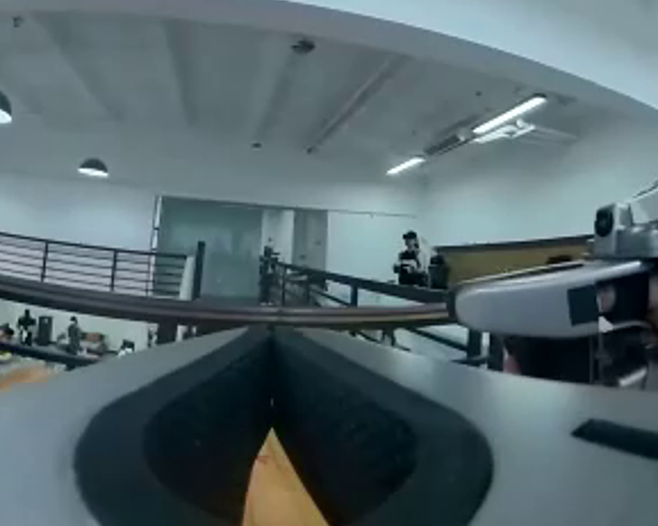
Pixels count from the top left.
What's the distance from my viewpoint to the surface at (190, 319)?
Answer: 3.5 feet.
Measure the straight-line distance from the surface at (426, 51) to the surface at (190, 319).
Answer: 5.0 feet.
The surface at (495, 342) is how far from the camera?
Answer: 4.6 feet.
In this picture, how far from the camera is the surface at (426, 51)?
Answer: 4.6 feet.
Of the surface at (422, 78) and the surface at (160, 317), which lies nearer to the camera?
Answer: The surface at (160, 317).
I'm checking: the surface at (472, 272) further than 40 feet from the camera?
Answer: No.
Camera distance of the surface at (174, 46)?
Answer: 10.5 feet.
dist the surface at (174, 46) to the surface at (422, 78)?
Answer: 10.4 feet.
